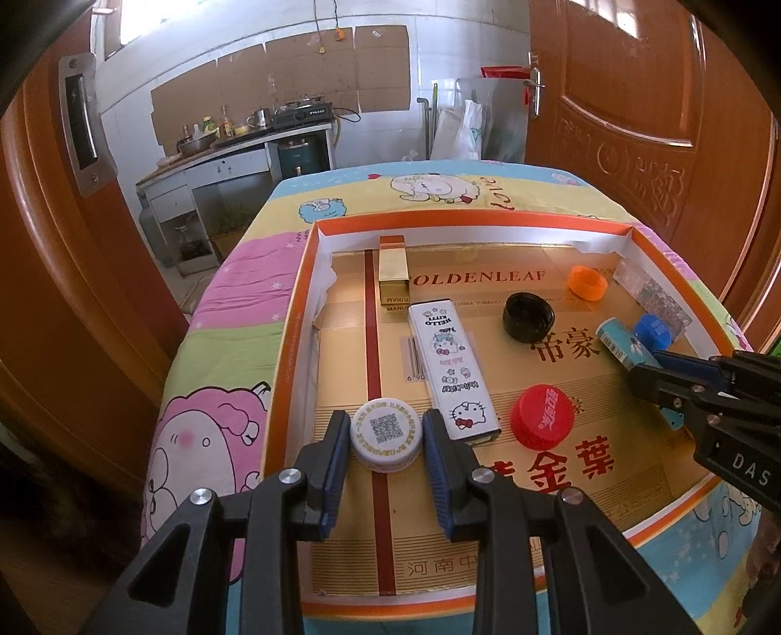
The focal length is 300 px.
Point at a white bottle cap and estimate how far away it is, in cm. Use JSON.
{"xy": [386, 442], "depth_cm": 10.9}
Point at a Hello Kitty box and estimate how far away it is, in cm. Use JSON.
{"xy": [454, 371], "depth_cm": 13.2}
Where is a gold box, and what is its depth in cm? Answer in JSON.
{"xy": [393, 266], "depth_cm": 17.9}
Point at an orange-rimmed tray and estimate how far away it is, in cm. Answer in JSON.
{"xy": [293, 313], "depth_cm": 14.3}
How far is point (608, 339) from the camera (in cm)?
14.2
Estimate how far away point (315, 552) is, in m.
0.095
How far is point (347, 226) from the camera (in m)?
0.211
